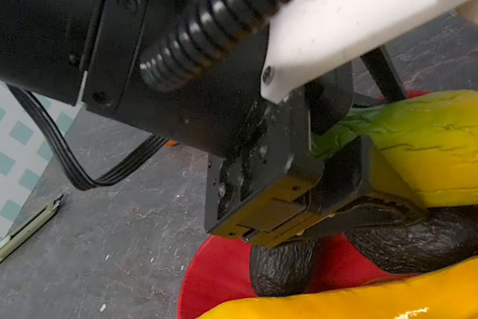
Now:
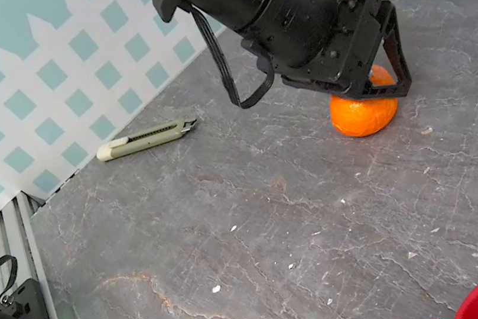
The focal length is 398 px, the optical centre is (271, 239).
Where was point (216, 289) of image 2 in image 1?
[103, 307]
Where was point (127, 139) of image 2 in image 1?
[10, 237]
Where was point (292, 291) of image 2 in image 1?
[156, 276]
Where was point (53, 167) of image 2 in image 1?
out of view
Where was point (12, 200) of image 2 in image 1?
out of view
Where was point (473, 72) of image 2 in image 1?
hidden
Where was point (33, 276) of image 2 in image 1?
out of view
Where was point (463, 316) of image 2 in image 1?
hidden
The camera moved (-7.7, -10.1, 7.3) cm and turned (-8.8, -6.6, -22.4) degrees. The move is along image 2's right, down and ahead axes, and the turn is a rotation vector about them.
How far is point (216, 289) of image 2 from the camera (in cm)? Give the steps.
In image 1: (103, 307)
Lens distortion: small
Without the rotation = (103, 307) rotated by (8.8, 6.6, 22.4) degrees = (153, 188)
Shift in y = 188 - 289 = -101 px
Pixels from centre = 188 - 239 = -51 px
Depth = (focal length * move down - pixels from centre * move ahead) / shift = (398 * (-10.1) - (-51) * 7.3) / (-101) = (-4019.8 - (-372.3)) / (-101) = -3647.5 / (-101) = 36.1 cm
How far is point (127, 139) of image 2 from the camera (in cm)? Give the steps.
In image 1: (10, 237)
Lens distortion: small, but non-square pixels can throw off triangulation
Estimated depth ≈ 53.0 cm
